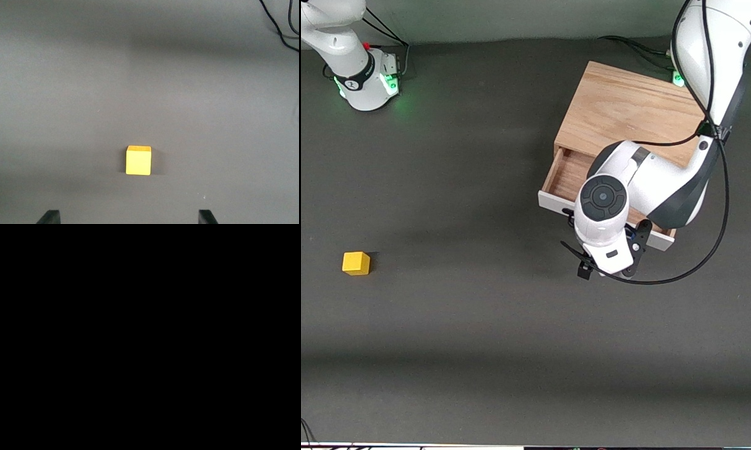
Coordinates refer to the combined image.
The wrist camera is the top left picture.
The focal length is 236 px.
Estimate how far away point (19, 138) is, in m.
0.52
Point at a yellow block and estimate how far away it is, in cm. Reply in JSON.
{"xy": [138, 161], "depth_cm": 47.9}
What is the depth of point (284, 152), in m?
0.52
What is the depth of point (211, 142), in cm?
52.0
